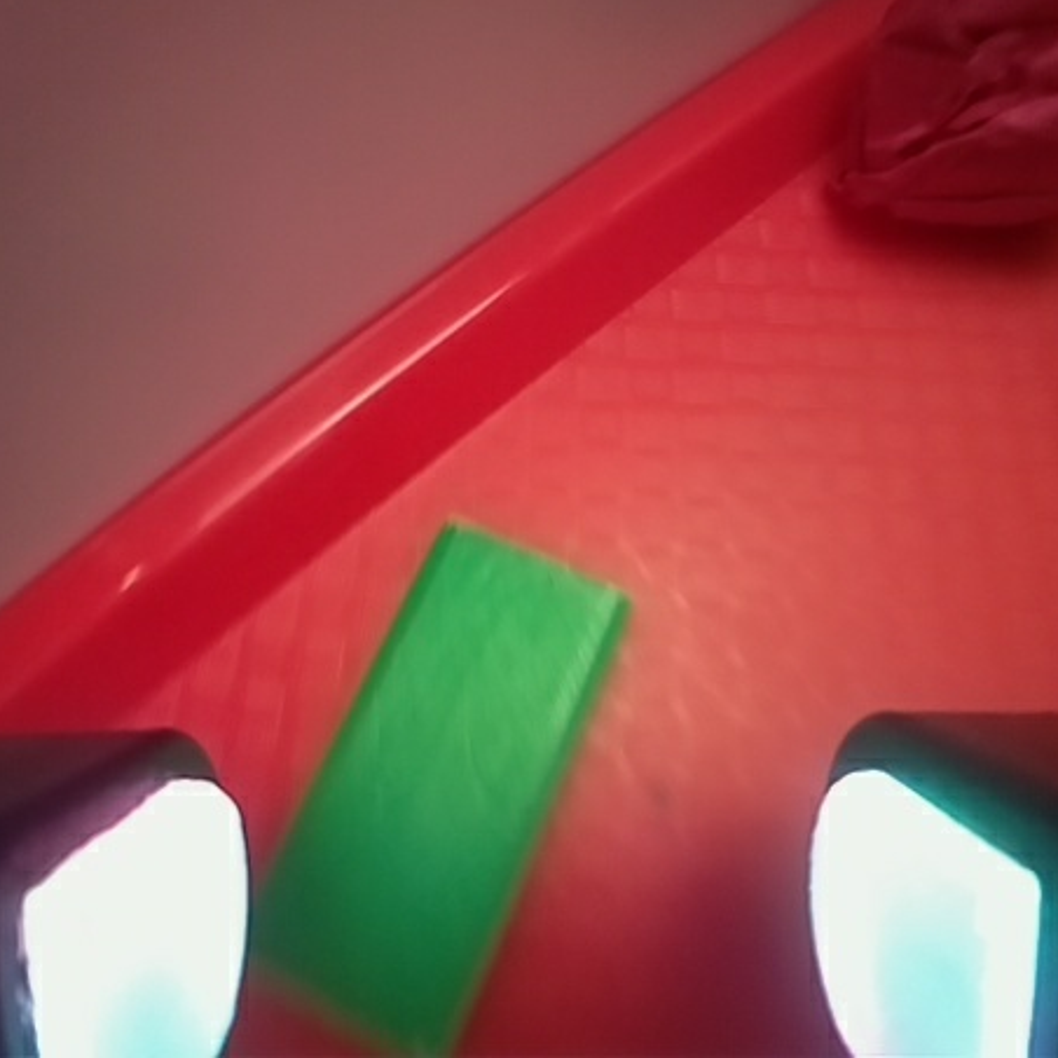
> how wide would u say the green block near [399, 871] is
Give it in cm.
3.0 cm
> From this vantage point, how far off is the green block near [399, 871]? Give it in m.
0.098 m
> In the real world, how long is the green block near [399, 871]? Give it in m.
0.064 m
